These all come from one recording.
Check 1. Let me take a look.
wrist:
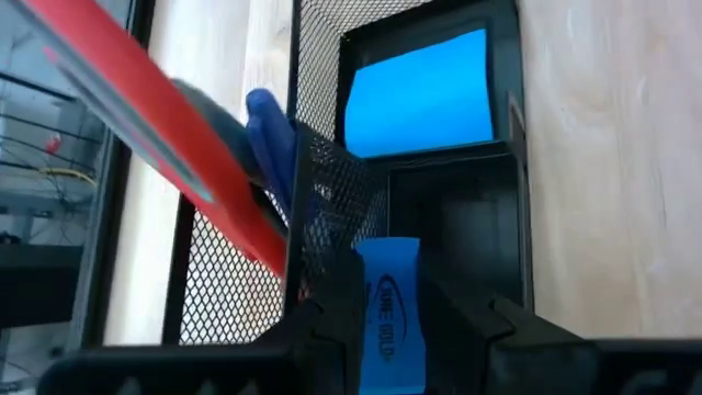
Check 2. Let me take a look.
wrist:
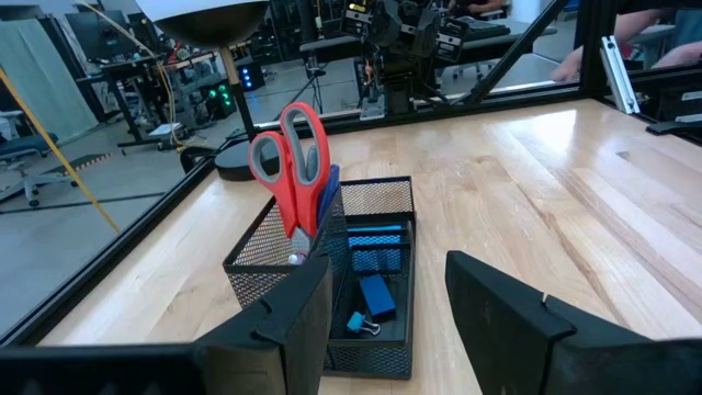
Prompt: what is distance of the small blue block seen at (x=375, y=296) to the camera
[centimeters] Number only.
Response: 30

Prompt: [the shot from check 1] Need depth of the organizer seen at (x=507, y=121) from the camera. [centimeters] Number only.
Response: 17

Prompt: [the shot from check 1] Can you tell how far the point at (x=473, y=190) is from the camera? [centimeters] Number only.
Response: 17

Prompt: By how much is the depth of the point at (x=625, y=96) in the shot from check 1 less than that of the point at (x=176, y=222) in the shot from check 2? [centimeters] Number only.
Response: 36

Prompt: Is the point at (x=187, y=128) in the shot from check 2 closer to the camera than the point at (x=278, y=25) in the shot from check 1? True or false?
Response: false

